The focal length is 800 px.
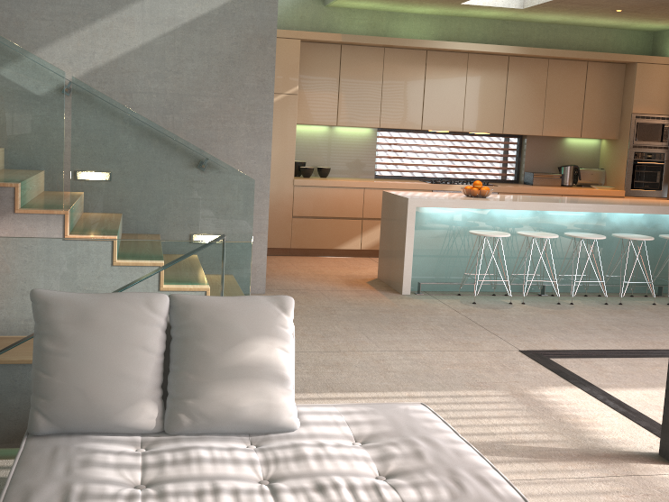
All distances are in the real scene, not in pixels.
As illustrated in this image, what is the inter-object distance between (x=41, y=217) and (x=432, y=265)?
3.78m

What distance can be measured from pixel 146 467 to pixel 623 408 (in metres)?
3.07

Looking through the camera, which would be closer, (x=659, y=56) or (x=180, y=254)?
(x=180, y=254)

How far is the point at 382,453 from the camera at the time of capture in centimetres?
278

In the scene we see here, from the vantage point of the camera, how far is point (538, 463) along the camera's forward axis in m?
3.79

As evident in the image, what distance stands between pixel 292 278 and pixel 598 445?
14.1ft

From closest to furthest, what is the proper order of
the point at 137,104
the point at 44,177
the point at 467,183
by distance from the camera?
the point at 44,177 < the point at 137,104 < the point at 467,183

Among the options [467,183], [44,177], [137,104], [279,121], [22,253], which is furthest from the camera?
[467,183]

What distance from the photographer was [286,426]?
2.91 meters

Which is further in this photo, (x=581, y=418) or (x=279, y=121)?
(x=279, y=121)

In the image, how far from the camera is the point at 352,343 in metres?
5.65

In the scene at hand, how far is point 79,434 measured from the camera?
2764 millimetres

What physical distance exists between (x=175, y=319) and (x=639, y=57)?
861 centimetres

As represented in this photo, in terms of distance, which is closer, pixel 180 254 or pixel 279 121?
pixel 180 254

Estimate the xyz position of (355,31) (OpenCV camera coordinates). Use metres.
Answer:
(0.26, -2.67, 9.62)

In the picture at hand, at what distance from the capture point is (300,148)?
9691 mm

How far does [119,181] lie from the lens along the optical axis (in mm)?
5406

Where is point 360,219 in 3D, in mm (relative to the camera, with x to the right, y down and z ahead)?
(300, -373, 9394)

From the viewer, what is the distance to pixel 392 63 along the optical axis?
30.8 feet

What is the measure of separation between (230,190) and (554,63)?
5.80 m

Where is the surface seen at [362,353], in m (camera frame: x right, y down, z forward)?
(0.19, 0.69, 5.42)

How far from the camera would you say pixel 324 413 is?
10.3 ft

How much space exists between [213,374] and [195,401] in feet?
0.37
